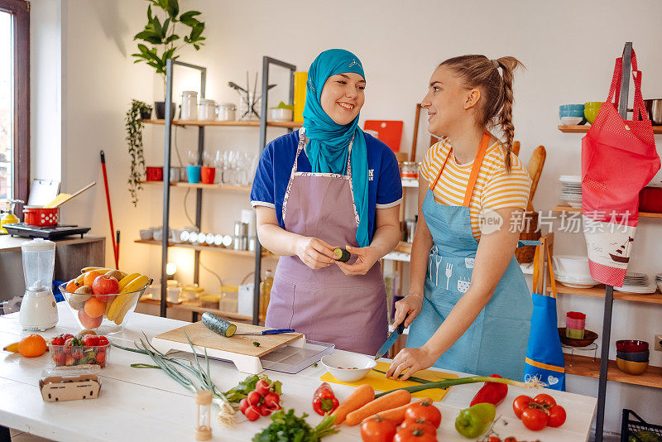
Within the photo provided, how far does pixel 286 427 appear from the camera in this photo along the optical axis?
111 cm

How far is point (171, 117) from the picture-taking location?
160 inches

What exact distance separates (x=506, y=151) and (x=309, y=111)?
69cm

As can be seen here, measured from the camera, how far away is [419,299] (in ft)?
6.27

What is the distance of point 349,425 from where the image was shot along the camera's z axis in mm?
1275

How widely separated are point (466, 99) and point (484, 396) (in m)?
0.87

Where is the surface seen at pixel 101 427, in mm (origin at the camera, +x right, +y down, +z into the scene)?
(-480, 431, 1229)

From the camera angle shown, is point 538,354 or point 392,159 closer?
point 392,159

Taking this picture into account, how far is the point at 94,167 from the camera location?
4.17 metres

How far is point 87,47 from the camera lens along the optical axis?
4.01 metres

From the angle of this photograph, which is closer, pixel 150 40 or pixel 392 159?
pixel 392 159

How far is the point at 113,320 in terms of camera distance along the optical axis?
1.85 meters

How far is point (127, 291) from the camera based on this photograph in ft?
5.93

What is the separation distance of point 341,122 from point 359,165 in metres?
0.17

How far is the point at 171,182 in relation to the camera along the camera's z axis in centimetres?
421

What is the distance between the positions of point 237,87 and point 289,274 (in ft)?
7.34

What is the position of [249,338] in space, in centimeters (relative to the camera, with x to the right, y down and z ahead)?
(-24, 34, 170)

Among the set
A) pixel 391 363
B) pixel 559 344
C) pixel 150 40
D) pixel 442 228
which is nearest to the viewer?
pixel 391 363

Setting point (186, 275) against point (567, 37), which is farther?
point (186, 275)

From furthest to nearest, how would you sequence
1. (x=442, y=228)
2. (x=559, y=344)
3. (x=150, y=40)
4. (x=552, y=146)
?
1. (x=150, y=40)
2. (x=552, y=146)
3. (x=559, y=344)
4. (x=442, y=228)

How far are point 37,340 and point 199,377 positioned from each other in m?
0.54

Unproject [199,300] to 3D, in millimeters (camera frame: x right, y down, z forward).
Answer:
(-968, 590, 4344)

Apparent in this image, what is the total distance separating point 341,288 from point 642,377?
2005 millimetres
